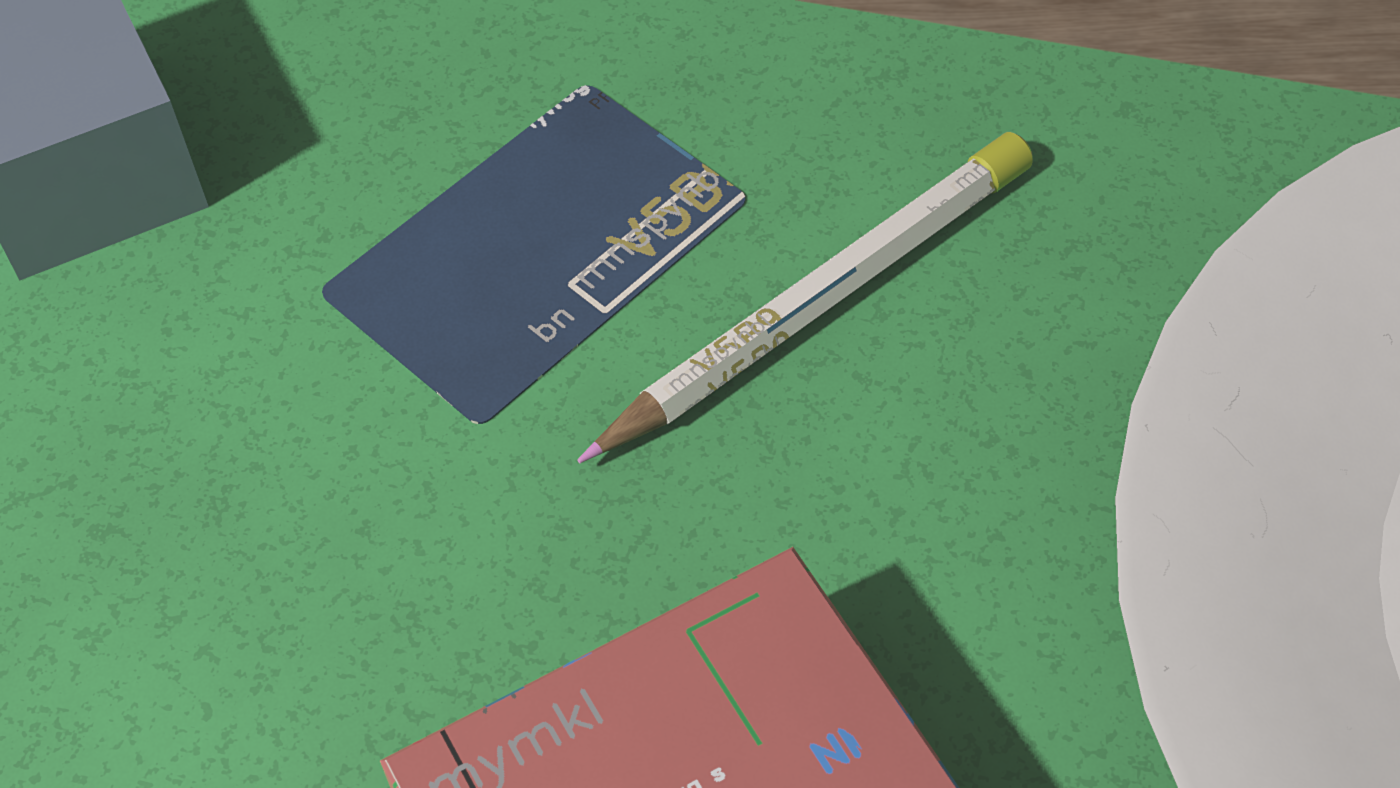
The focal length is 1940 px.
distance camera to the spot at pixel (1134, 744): 374mm
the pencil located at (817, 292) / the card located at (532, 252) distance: 67mm
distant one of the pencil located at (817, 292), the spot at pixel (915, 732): The pencil located at (817, 292)
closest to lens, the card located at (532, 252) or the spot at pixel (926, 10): The card located at (532, 252)
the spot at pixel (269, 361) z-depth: 429mm
